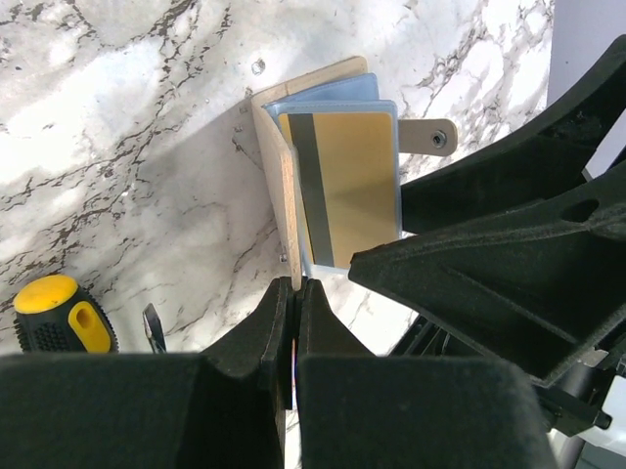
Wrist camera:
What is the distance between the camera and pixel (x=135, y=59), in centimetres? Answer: 13.6 centimetres.
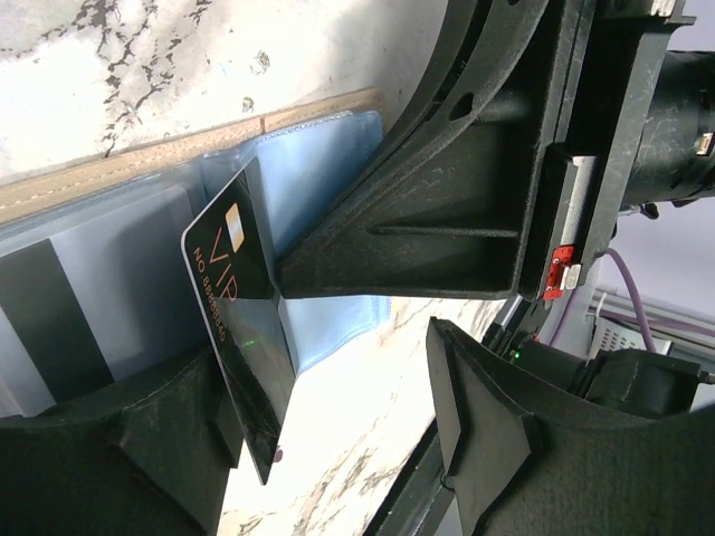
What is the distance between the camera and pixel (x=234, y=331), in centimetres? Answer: 11.6 centimetres.
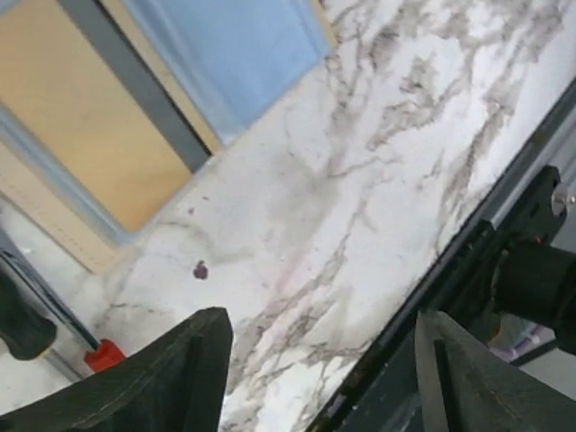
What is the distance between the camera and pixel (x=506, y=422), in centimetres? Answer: 7.0 centimetres.
